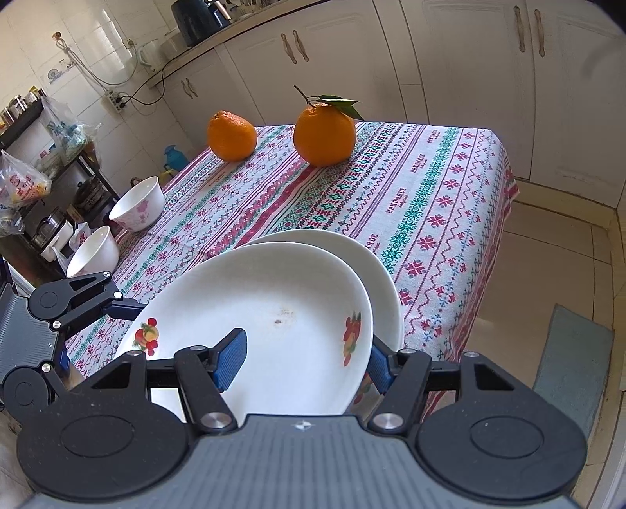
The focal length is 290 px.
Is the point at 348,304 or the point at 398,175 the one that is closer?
the point at 348,304

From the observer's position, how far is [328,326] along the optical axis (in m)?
0.16

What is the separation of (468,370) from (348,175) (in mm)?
297

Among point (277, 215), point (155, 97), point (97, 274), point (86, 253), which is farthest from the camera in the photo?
point (155, 97)

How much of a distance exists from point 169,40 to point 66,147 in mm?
875

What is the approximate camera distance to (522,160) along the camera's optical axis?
2.383 feet

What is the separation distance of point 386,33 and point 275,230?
33.07 inches

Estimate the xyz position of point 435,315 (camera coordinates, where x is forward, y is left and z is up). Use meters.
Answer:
(0.191, -0.094, -0.033)

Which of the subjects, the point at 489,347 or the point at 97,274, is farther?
the point at 489,347

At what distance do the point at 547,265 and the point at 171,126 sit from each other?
222.9cm

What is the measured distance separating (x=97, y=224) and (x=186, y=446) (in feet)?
6.05

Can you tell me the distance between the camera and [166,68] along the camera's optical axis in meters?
1.29

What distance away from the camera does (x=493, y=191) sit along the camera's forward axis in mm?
256

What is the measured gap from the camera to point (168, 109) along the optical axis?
1.67m

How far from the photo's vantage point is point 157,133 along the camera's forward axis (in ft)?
5.49

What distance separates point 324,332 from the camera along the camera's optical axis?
158mm

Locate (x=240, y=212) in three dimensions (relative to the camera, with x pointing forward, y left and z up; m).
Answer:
(0.362, 0.080, 0.071)

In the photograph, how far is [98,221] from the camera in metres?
1.41

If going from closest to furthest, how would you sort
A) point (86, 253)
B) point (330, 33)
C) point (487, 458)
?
point (487, 458)
point (86, 253)
point (330, 33)

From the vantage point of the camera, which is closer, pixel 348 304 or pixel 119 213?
pixel 348 304

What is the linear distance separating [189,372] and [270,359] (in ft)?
0.29

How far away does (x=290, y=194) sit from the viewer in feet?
1.15

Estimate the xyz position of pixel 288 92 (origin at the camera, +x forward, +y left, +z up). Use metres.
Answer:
(1.111, 0.064, 0.770)
